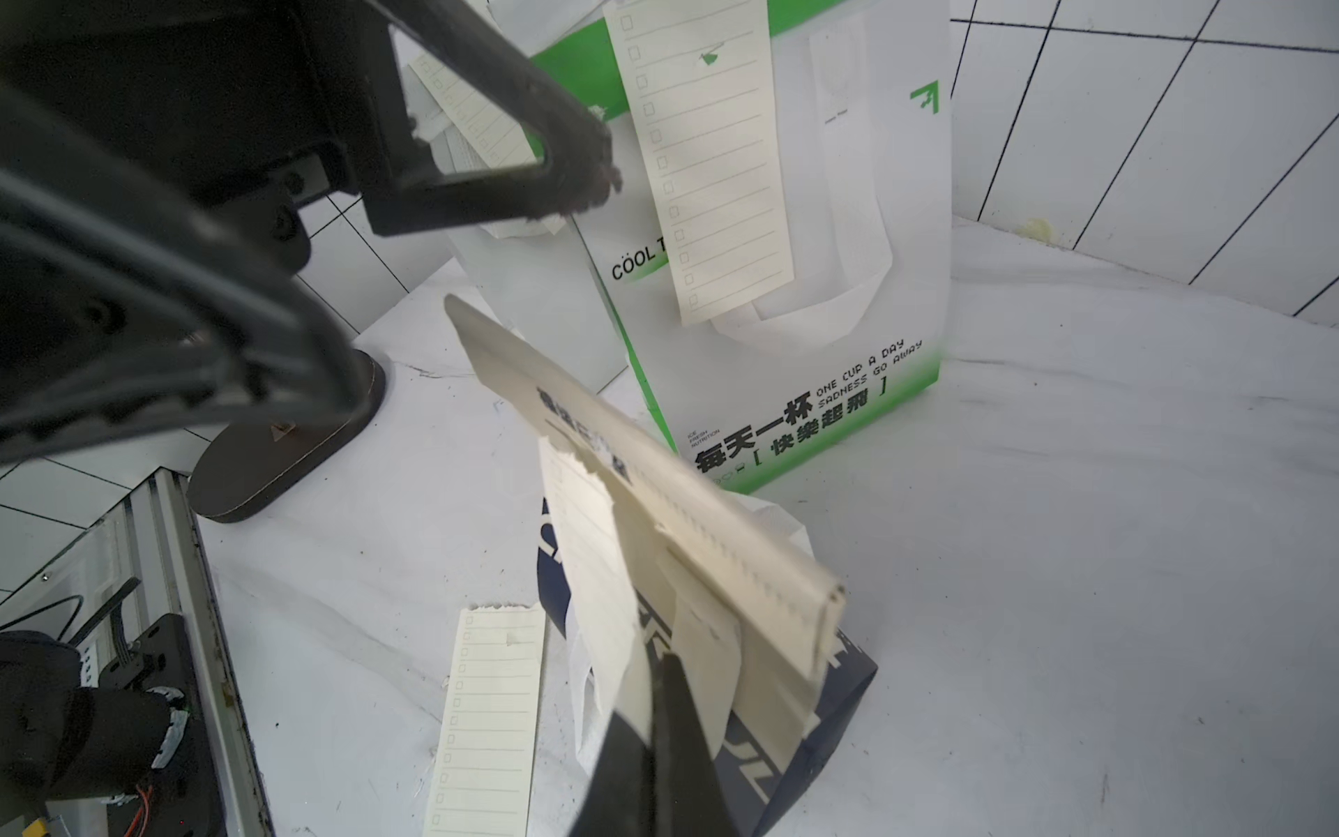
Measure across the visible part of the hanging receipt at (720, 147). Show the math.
True size ~ 6.7 cm
Opposite edges: (645, 167), (777, 133)
Apparent size = sqrt((777 - 645)**2 + (167 - 133)**2) = 136 px
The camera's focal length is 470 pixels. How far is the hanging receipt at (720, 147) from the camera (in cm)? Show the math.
Depth = focal length * true size / apparent size = 470 * 6.7 / 136 = 23.2 cm
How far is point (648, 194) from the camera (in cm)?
21.9
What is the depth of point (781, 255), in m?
0.248
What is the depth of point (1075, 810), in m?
0.229
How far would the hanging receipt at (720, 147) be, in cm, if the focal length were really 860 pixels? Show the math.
Depth = focal length * true size / apparent size = 860 * 6.7 / 136 = 42.4 cm
